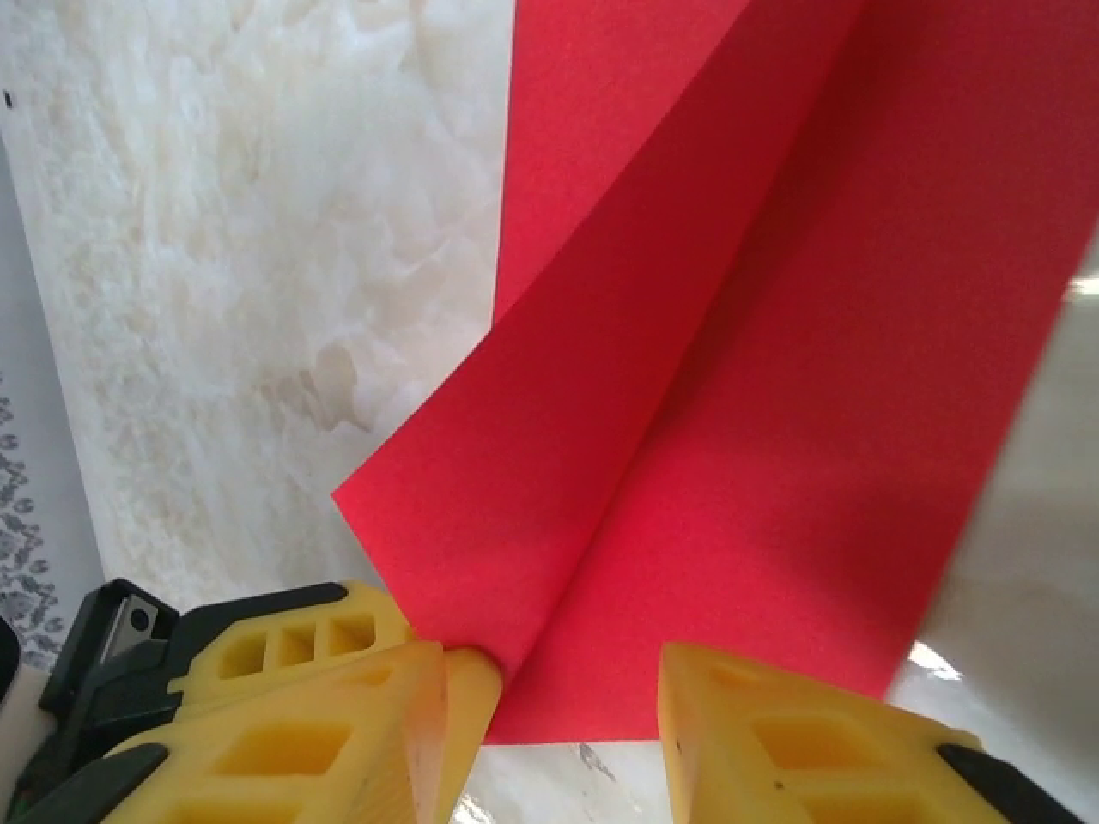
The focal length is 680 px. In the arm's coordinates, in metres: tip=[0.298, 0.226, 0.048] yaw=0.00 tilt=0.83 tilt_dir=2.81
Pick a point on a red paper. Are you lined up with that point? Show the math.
Red paper: at (780, 522)
Going straight down, the gripper lands at: (704, 590)
Offset right in the picture ≈ 0.014 m
Offset up in the picture ≈ 0.016 m
Picture right, in the arm's axes = (cos(yaw), sin(yaw)) = (cos(0.00), sin(0.00)) = (1.000, 0.000)
Picture up, in the arm's axes = (-sin(yaw), cos(yaw)) = (0.000, 1.000)
Move = offset right · picture right + offset up · picture up = 0.014 · (1.000, 0.000) + 0.016 · (0.000, 1.000) = (0.014, 0.016) m
Target = tip + move = (0.298, 0.226) + (0.014, 0.016) = (0.312, 0.242) m
Length of the move = √(0.014² + 0.016²) = 0.021 m
Lined up (within 0.02 m)? 0.021 ≥ 0.02, so no
